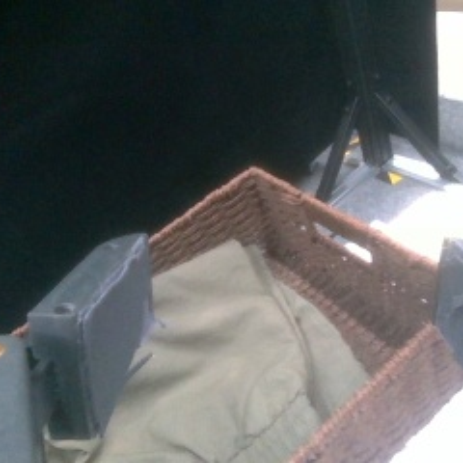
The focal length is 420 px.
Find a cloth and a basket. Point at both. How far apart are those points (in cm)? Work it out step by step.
Cloth: at (249, 373), depth ≈ 38.7 cm
Basket: at (373, 296), depth ≈ 38.3 cm
Offset in the image plane ≈ 13.4 cm
Depth offset = 38.7 - 38.3 = 0.4 cm
Distance = √(offset in the image plane² + depth offset²) = √(13.4² + 0.4²) = 13.4 cm
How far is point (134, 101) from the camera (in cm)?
103.0
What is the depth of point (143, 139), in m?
1.083
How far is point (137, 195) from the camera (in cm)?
113.2
